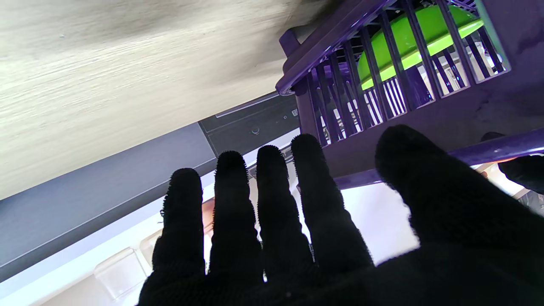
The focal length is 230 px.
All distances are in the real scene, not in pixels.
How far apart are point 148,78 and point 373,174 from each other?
0.244m

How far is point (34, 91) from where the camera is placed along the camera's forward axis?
184 millimetres

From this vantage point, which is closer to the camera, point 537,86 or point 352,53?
point 537,86

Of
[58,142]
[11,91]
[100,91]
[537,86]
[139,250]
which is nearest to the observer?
[537,86]

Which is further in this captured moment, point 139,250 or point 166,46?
point 139,250

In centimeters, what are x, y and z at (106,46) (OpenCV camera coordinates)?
(-13.0, -8.2, 17.8)

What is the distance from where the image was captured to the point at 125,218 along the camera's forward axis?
0.464m

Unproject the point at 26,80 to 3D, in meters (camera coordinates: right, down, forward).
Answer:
(-0.186, -0.054, 0.170)

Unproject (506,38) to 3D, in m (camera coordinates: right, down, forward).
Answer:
(0.136, -0.066, 0.134)

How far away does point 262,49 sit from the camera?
0.313m

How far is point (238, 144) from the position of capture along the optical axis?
0.555m

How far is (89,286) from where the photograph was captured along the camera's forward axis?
42.2 cm

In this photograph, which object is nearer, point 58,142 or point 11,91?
point 11,91

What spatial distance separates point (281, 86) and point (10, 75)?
23.9cm

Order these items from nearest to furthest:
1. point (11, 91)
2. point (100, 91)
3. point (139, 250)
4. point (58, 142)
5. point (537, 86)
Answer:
point (537, 86) < point (11, 91) < point (100, 91) < point (58, 142) < point (139, 250)

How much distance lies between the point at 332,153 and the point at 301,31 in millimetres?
179

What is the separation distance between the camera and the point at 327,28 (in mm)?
226

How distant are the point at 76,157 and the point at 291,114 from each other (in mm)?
466

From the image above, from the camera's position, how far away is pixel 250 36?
26.8cm

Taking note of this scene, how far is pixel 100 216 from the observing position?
0.462 metres

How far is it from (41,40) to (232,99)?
0.322m

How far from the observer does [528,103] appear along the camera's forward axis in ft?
0.409

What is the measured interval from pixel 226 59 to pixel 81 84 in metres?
0.153
